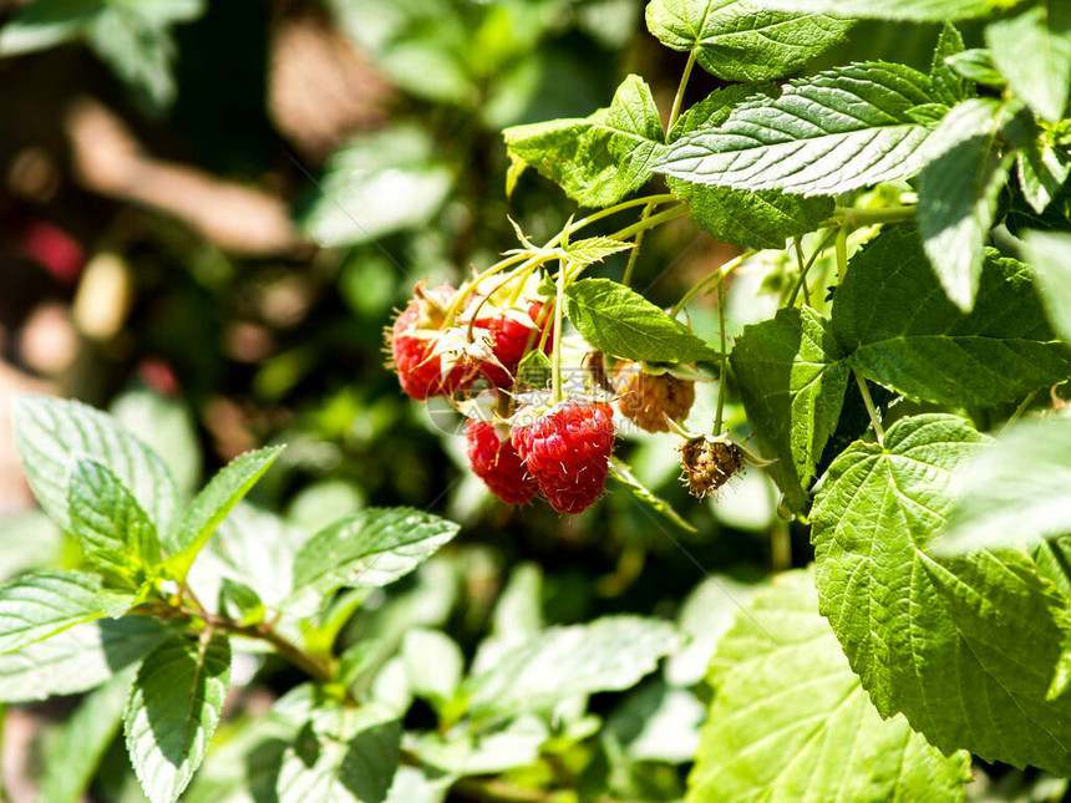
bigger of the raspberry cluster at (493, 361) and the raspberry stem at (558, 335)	The raspberry cluster
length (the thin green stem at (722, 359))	1.1 inches
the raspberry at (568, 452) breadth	0.6 inches
